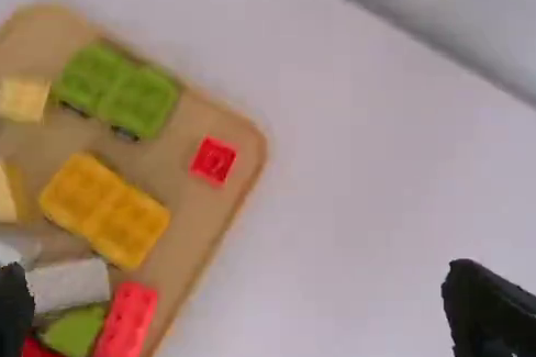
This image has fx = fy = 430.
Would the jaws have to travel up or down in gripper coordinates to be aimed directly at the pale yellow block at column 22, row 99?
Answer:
Down.
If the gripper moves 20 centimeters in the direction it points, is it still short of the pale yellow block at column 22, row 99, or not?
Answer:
Yes.
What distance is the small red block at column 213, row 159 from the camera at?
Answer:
37.0 centimeters.
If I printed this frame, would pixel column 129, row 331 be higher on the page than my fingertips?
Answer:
No.
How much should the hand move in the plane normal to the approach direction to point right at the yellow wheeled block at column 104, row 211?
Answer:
Left: 10.6 centimeters, down: 13.7 centimeters.
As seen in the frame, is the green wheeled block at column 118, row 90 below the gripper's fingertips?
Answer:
No.
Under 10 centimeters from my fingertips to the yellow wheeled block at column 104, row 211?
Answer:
No.
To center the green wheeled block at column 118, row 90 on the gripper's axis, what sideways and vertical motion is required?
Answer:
Left: 10.5 centimeters, down: 6.2 centimeters.
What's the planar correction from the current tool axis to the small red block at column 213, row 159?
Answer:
Left: 2.0 centimeters, down: 11.4 centimeters.
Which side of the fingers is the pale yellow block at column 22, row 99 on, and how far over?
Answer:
Left: 18.6 centimeters.
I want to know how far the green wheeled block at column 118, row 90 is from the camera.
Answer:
37.6 centimeters.
